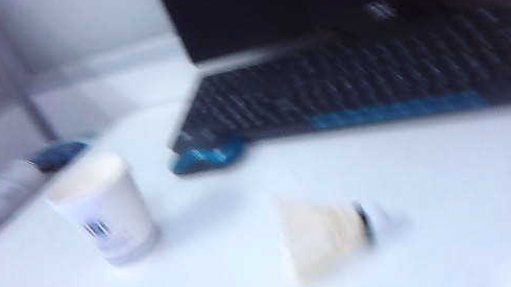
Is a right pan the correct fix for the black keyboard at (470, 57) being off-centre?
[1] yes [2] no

[1]

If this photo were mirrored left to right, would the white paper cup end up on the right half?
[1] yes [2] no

[1]

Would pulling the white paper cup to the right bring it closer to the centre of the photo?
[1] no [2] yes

[2]

